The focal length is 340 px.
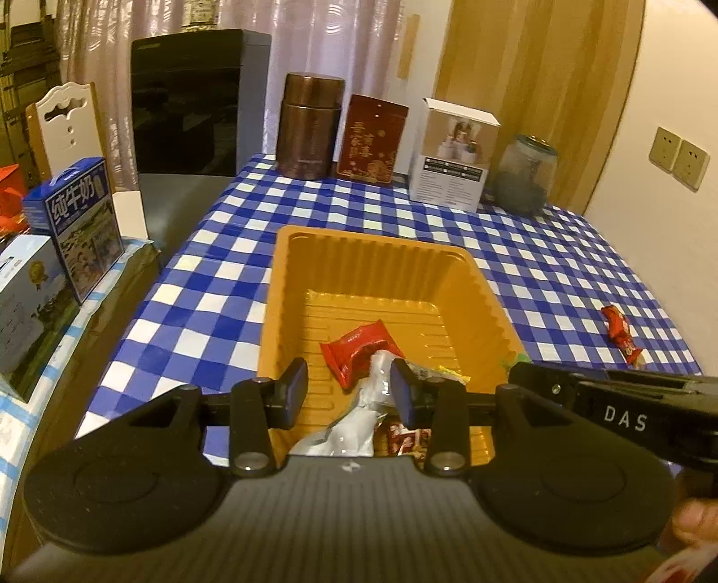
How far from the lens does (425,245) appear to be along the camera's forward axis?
361 mm

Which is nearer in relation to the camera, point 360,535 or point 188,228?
point 360,535

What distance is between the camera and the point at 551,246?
56.1 centimetres

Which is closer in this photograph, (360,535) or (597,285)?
(360,535)

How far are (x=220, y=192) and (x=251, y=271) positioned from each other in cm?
53.9

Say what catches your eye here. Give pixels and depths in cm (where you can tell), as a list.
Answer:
- red box (373, 139): 56.9 cm
- orange plastic tray (292, 287)
- glass jar (527, 180)
- red packet (359, 350): 26.3 cm
- white box (458, 155): 54.2 cm
- silver packet (359, 417): 22.3 cm

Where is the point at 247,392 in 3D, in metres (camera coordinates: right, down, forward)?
(-0.029, 0.031, 0.090)

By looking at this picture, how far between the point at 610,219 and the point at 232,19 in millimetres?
1625

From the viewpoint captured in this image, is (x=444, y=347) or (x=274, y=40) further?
(x=274, y=40)

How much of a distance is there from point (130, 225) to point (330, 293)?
0.86m

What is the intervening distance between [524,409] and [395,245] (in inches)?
11.06

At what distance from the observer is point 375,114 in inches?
21.15

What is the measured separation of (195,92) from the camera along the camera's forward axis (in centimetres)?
63.8

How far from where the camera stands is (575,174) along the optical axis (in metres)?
0.68

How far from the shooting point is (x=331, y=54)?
1210 millimetres

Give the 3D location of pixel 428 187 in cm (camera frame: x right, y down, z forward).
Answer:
(14.5, -17.8, 58.9)

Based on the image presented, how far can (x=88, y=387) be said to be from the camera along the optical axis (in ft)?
1.85

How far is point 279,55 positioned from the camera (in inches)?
47.78
